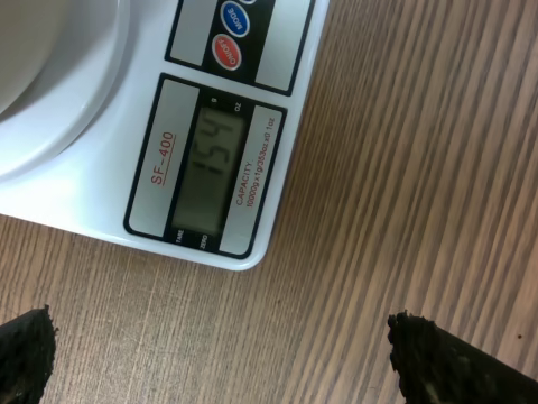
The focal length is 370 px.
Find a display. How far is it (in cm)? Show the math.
Location: (210, 172)
Endpoints: (195, 230), (225, 113)
Apparent span = sqrt((225 - 195)^2 + (230 - 113)^2) = 121 px
Physical span: about 5.1 cm
Distance from the camera = focal length * physical span / apparent span = 370 * 5.1 / 121 = 15.6 cm
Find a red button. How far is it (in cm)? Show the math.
Location: (226, 51)
Endpoints: (214, 39), (240, 65)
Apparent span = sqrt((240 - 214)^2 + (65 - 39)^2) = 37 px
Physical span: about 1.5 cm
Distance from the camera = focal length * physical span / apparent span = 370 * 1.5 / 37 = 15.0 cm
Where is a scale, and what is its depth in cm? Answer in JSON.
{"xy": [132, 156], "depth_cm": 15.0}
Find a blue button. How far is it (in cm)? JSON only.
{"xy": [234, 17], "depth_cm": 15.2}
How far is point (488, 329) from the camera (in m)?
0.176
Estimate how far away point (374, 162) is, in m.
0.172
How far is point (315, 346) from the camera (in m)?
0.176
